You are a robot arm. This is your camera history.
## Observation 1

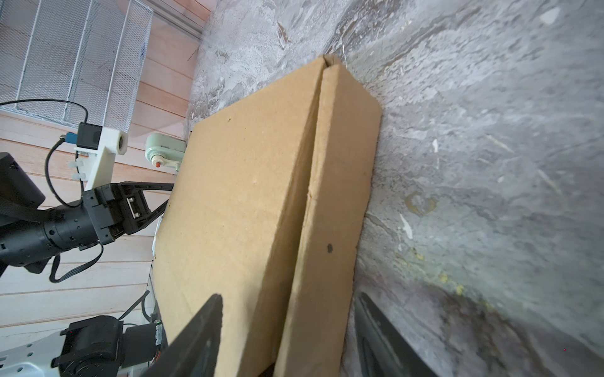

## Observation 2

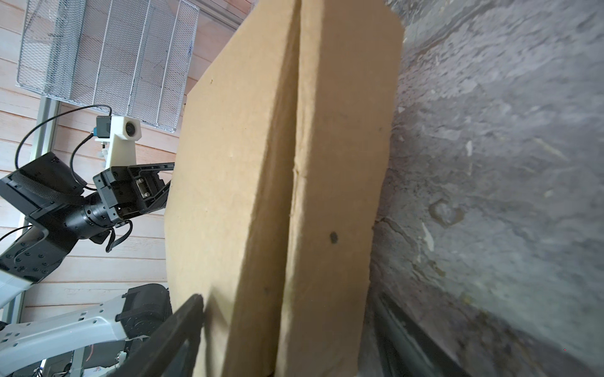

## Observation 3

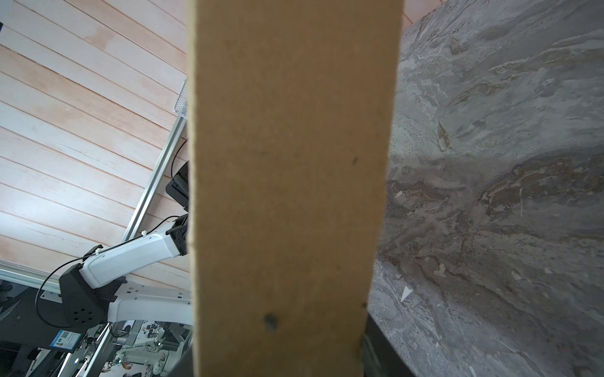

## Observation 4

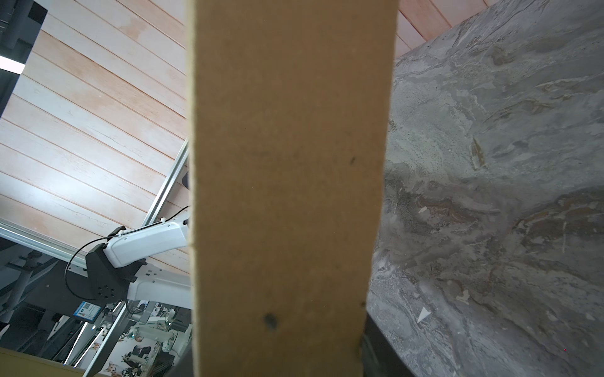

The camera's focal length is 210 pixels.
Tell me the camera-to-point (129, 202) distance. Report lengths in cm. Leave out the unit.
74.2
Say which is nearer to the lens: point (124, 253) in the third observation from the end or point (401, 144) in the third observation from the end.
point (401, 144) in the third observation from the end
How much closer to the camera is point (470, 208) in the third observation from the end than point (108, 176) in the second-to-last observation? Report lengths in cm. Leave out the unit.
60.2
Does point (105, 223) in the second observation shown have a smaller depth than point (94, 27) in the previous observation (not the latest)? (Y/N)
Y
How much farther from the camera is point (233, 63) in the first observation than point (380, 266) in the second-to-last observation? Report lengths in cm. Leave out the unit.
8.0
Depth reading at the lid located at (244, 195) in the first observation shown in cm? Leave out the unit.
13.8
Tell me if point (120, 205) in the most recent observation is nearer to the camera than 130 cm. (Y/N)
Y
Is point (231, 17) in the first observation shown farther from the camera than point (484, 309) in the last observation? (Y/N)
Y
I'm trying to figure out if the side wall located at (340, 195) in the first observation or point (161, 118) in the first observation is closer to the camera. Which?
side wall located at (340, 195) in the first observation
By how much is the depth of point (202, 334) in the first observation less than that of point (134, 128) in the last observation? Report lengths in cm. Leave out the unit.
63.8
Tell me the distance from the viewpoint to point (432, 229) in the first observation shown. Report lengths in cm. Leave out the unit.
10.4
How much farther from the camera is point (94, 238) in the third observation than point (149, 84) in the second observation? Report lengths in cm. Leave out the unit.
11.6
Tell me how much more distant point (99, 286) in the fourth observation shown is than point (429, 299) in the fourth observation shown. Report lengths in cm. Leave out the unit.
18.4
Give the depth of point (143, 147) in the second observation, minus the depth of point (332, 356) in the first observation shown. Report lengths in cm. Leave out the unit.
55.7
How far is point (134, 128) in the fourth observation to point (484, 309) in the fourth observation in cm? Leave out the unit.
91.1
